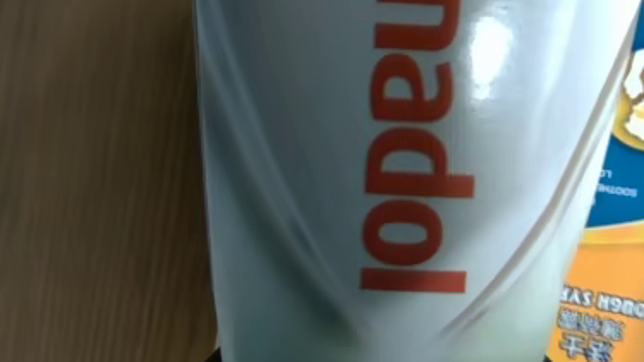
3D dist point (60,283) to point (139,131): 0.099 m.
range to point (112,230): 0.305 m.
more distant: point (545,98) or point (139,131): Point (139,131).
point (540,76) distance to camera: 0.058 m.
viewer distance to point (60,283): 0.320 m.
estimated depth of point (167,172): 0.290 m.
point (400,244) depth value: 0.063 m.
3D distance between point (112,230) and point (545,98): 0.283 m.
